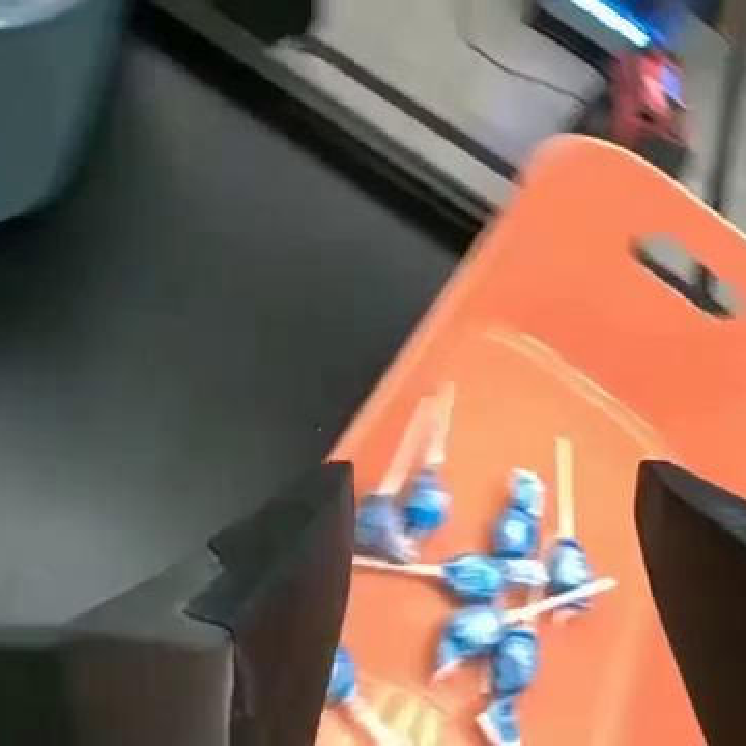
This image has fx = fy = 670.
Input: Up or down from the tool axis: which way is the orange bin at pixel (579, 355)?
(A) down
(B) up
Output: A
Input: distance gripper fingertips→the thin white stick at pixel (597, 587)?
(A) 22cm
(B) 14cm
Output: A
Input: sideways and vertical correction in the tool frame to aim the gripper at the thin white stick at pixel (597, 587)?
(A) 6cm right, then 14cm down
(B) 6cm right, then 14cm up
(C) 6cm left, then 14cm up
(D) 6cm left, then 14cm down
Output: A
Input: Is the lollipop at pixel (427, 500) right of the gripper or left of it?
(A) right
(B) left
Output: B
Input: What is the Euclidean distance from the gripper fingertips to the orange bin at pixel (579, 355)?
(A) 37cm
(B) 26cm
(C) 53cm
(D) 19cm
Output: B
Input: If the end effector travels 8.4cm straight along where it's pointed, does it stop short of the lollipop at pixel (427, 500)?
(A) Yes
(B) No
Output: A
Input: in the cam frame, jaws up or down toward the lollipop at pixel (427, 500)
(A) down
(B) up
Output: A
